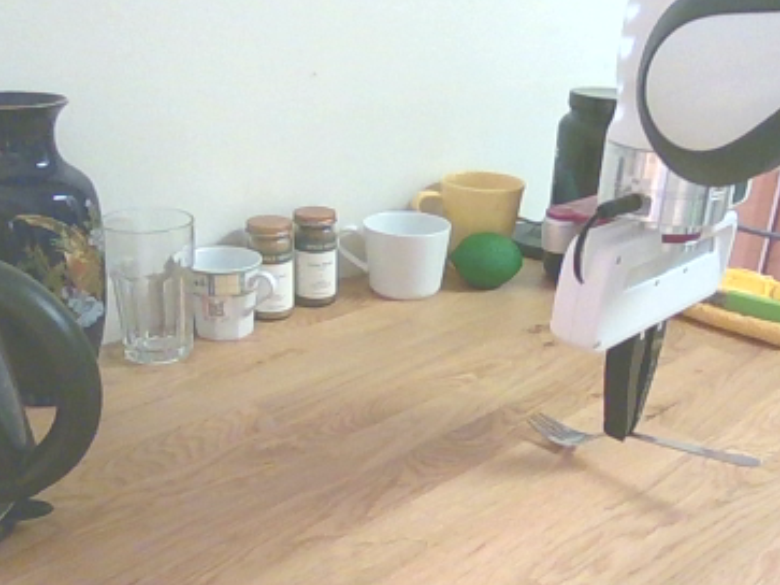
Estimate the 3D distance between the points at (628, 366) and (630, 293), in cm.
8.0
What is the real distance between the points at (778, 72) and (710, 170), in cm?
5.9
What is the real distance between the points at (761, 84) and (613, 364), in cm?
26.8
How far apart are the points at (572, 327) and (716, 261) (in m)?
0.179
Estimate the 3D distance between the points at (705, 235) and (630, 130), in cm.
12.6
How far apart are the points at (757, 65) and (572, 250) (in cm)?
16.9
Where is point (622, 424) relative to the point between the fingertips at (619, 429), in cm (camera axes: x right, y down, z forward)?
-0.2, -0.4, -1.4
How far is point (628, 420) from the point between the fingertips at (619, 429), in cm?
2.1
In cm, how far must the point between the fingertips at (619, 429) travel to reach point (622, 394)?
3.9
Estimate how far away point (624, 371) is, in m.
0.620
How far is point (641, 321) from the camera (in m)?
0.581
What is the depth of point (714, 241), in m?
0.641
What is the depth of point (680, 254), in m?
0.601
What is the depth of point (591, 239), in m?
0.523
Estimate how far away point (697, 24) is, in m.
0.409
